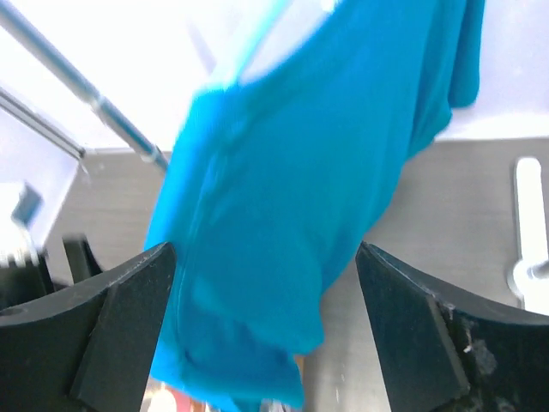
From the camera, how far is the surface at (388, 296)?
112 millimetres

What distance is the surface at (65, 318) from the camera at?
73 millimetres

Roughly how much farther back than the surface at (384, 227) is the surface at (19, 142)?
238 millimetres

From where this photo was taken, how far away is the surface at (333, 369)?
493 millimetres

